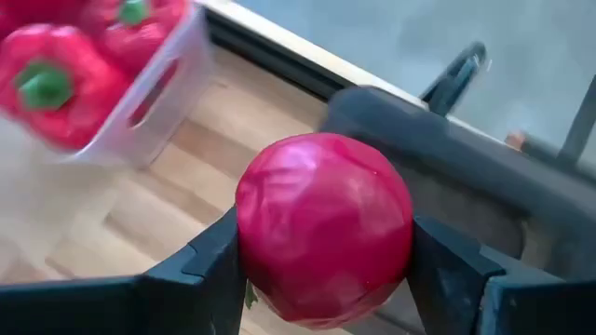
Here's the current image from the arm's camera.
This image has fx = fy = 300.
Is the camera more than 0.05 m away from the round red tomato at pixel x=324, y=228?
Yes

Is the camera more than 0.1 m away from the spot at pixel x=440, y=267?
No

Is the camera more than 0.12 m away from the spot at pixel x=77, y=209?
Yes

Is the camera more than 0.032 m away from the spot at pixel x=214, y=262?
Yes

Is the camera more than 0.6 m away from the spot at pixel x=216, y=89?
No

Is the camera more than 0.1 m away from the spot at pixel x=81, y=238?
Yes

